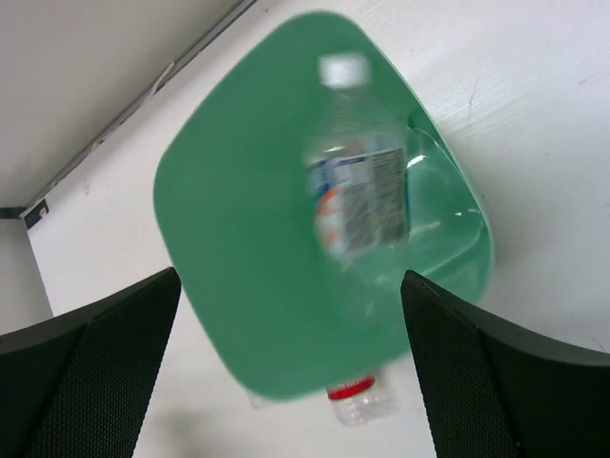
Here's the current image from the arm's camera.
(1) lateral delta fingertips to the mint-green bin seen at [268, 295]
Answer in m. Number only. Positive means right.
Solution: -0.027
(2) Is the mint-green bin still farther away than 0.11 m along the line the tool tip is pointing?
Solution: no
